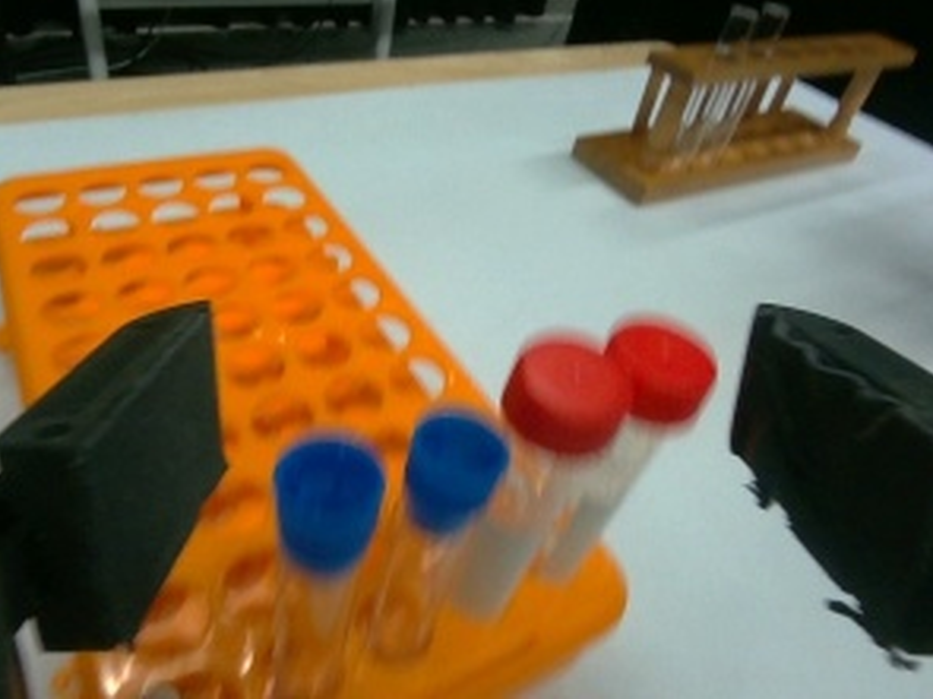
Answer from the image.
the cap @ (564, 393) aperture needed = 0.8 inches
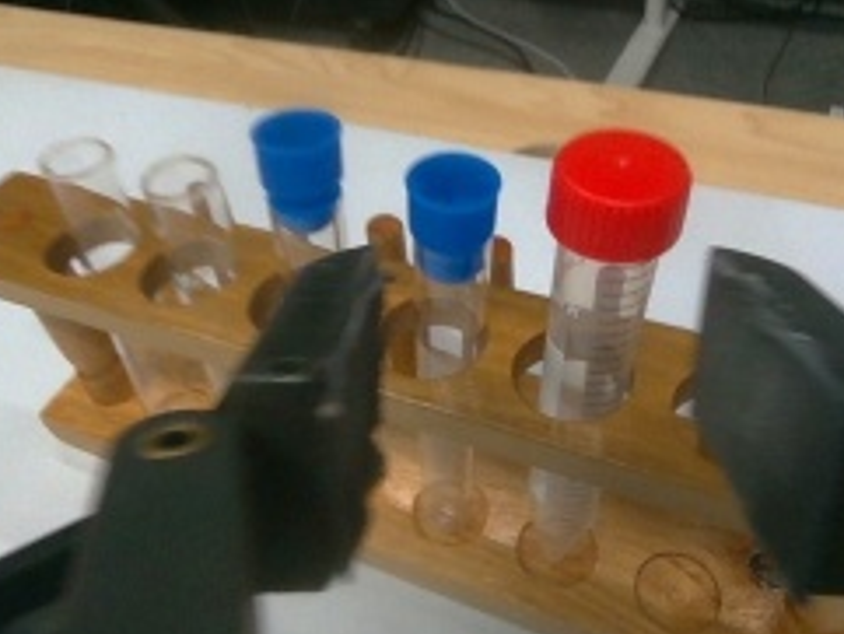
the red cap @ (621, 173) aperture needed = 0.8 inches
